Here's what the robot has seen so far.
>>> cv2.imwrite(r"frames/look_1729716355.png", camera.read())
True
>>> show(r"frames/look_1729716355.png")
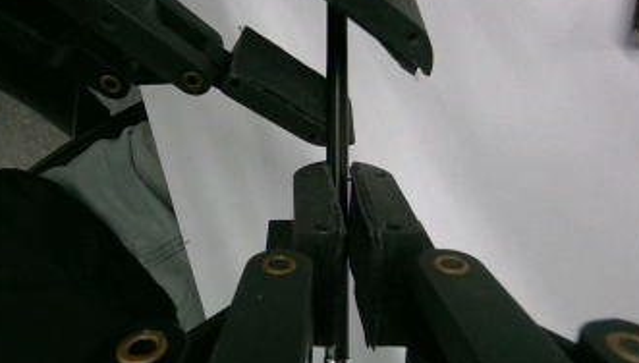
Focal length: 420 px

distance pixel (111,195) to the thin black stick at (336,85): 293 millimetres
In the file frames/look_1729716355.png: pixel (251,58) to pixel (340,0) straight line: 37 millimetres
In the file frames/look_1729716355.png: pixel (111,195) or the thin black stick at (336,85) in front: The thin black stick at (336,85)
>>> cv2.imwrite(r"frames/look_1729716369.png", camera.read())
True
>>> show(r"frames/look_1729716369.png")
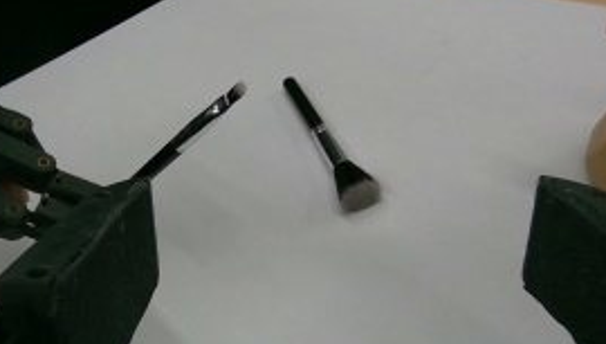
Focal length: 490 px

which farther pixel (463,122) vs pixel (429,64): Pixel (429,64)
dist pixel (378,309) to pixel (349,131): 140 millimetres
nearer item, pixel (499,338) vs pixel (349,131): Pixel (499,338)
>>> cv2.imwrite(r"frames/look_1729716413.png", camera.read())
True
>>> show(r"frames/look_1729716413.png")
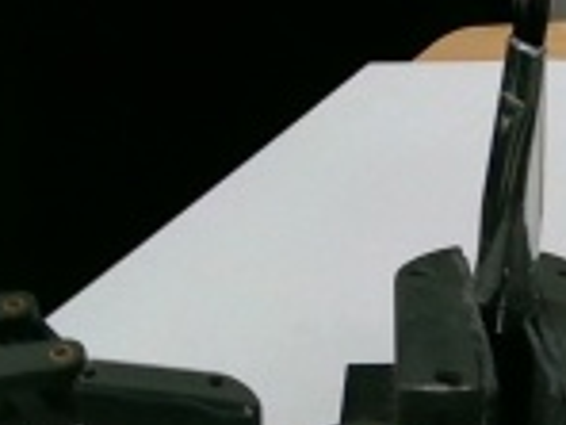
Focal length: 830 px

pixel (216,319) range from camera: 471 millimetres
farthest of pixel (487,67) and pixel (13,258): Pixel (13,258)
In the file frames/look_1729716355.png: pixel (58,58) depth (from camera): 106 millimetres
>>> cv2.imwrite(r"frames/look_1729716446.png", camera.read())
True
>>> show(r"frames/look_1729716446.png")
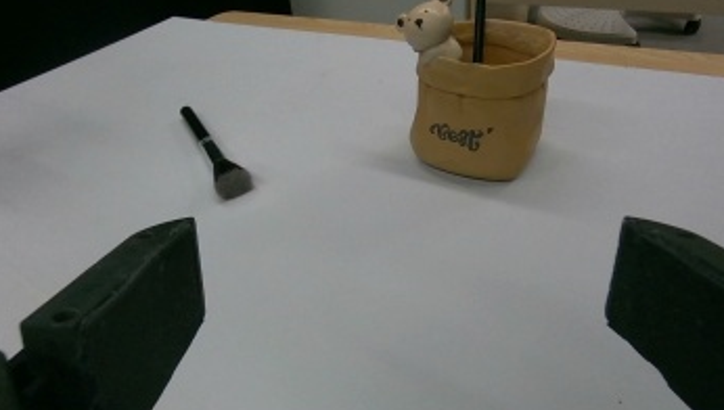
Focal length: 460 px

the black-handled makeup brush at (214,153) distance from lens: 332 millimetres
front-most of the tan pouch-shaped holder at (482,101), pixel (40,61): The tan pouch-shaped holder at (482,101)
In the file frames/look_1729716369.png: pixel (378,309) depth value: 239 millimetres
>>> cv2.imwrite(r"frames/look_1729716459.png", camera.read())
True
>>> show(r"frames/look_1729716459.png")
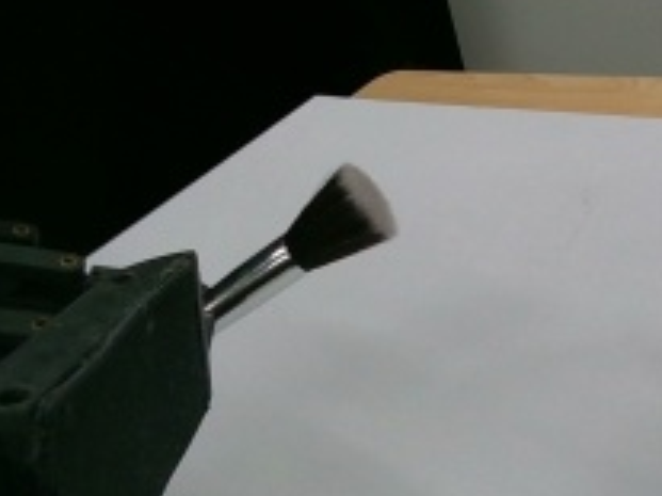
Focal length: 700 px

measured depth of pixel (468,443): 288 millimetres
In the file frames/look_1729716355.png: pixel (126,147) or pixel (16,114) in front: Pixel (126,147)
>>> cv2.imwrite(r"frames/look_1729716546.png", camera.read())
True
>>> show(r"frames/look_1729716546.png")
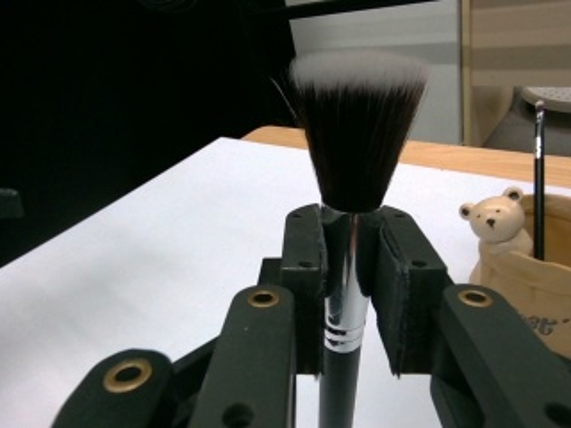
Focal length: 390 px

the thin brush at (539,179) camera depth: 230 millimetres
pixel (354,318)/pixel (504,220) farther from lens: Pixel (504,220)
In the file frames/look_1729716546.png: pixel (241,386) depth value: 48 millimetres
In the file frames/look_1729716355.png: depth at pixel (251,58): 116 millimetres
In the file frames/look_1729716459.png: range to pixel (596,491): 247 millimetres
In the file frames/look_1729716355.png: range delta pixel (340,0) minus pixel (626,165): -83 millimetres
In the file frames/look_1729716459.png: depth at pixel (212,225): 545 millimetres
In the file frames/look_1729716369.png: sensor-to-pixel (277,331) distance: 240 millimetres
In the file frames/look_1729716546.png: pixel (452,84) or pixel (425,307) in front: Pixel (425,307)
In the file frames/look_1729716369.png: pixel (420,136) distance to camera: 322 millimetres
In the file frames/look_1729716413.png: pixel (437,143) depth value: 521 millimetres
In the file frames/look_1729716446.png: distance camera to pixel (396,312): 217 millimetres
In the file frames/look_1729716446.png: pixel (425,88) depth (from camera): 268 millimetres
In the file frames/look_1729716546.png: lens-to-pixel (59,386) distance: 316 millimetres
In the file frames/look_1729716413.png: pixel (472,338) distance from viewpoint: 86 millimetres
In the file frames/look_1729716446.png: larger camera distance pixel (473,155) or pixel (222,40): Pixel (222,40)
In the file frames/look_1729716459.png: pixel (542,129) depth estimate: 479 millimetres
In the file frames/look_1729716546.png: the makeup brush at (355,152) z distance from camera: 77 millimetres
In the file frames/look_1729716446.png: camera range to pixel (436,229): 257 millimetres
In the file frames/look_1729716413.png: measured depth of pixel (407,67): 659 millimetres
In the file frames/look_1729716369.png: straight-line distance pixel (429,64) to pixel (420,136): 85 millimetres
